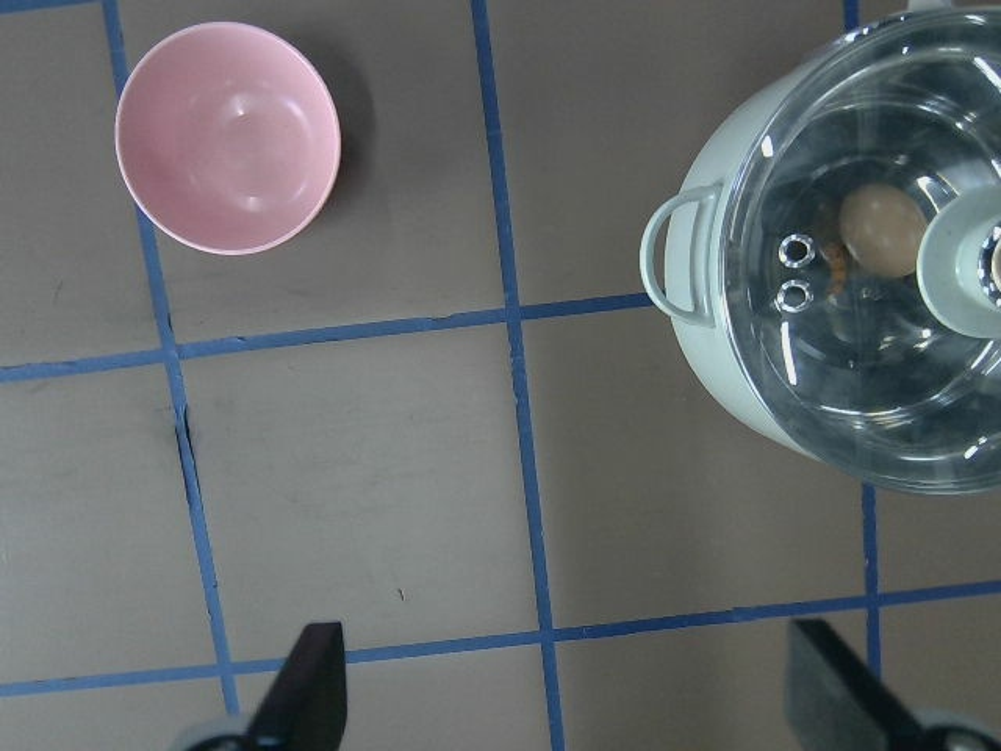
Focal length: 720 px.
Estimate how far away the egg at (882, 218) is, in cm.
40.1
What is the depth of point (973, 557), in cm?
52.4
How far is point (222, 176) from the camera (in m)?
0.478
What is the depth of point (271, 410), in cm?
51.0
